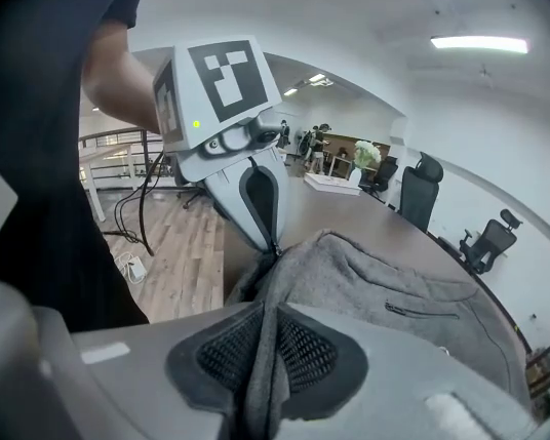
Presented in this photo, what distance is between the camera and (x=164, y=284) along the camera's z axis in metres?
0.889

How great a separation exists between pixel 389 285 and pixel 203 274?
1146 millimetres

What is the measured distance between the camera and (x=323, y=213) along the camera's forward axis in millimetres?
480

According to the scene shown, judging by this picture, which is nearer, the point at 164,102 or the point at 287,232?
the point at 164,102

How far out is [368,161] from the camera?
75.6cm

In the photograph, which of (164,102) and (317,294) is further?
(317,294)

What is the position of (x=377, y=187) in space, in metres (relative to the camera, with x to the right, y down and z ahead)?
(2.335, -0.766, 3.172)

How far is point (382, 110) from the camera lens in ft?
9.729

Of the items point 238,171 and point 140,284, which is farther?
point 140,284

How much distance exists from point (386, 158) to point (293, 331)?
13.807ft

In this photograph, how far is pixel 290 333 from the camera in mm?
81

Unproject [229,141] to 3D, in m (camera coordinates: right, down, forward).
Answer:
(-0.035, -0.061, 0.110)

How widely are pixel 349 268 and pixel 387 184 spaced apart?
381.8 cm

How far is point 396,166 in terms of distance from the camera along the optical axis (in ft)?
9.259

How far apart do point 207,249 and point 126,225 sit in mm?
1052

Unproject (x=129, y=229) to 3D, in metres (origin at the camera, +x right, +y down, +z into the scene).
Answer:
(-1.517, 0.082, 1.257)

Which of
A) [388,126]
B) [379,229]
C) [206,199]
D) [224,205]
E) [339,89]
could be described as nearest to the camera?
[224,205]

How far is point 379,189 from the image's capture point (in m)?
3.156

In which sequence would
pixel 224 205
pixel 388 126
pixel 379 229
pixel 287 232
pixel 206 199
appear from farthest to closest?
pixel 388 126, pixel 206 199, pixel 379 229, pixel 287 232, pixel 224 205

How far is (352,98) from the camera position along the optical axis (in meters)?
3.643

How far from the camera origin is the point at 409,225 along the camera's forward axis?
56.9 centimetres

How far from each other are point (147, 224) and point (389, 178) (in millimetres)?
4326

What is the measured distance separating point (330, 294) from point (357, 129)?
5.036 meters
